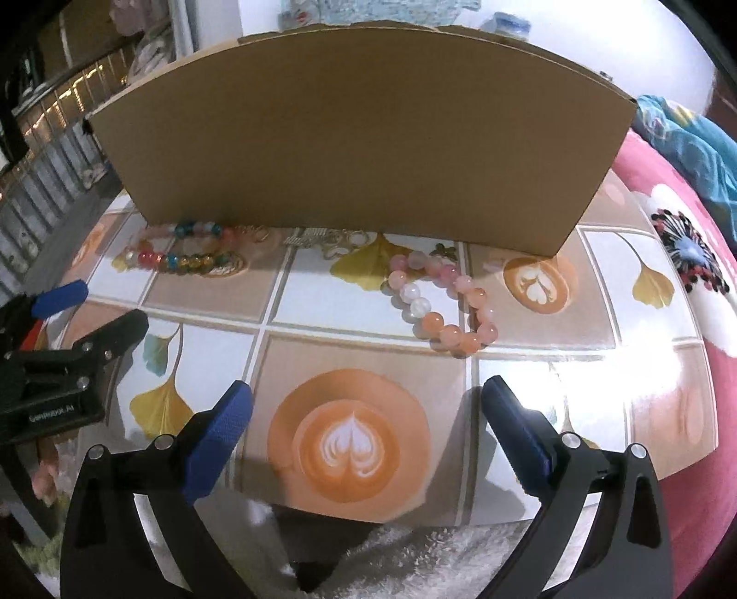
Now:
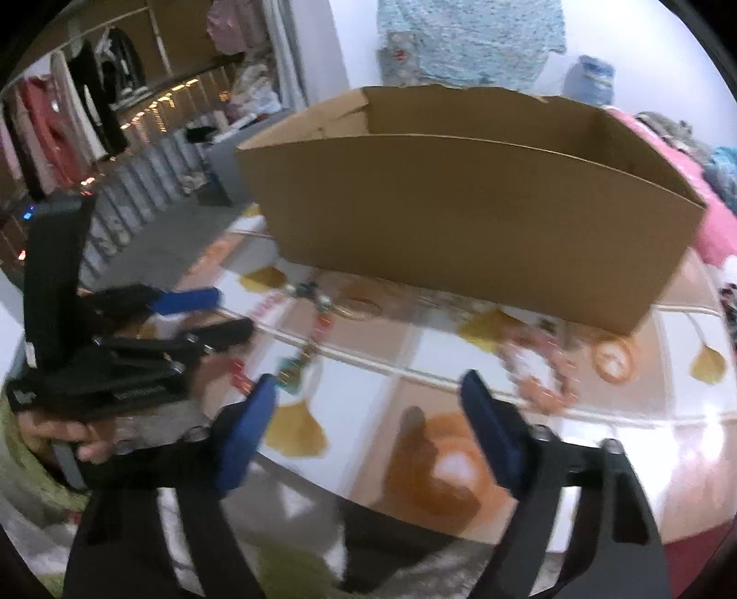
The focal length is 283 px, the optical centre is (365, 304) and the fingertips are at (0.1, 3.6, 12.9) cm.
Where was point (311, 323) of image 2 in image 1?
[172, 291]
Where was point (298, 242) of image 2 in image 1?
[157, 203]
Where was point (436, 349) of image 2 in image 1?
[309, 295]
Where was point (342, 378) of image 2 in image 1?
[207, 346]
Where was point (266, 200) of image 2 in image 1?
[123, 163]
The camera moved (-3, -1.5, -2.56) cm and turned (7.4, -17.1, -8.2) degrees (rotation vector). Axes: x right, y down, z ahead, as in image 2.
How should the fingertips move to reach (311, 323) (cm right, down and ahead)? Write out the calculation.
Same point in image 1: (172, 291)
Lens distortion: too large to triangulate
Depth by eye: about 20.0 cm
Right of the camera = (x - centre x) * depth / focal length = (311 - 365) * 20.0 / 283 = -3.8 cm
Down from the camera = (y - centre y) * depth / focal length = (323 - 304) * 20.0 / 283 = 1.3 cm
From the fingertips = (right, down, depth) - fingertips = (-3.8, 1.3, 20.0) - (0.1, 3.6, 12.9) = (-3.9, -2.3, 7.1) cm
Is that point where the fingertips would close? no
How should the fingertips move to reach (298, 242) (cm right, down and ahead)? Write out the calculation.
Same point in image 1: (157, 203)
Lens distortion: too large to triangulate
Depth by eye: about 22.0 cm
Right of the camera: about -5.4 cm
Down from the camera: about -5.0 cm
From the fingertips = (right, down, depth) - fingertips = (-5.4, -5.0, 22.0) - (0.1, 3.6, 12.9) = (-5.5, -8.6, 9.1) cm
Is that point where the fingertips would close? no
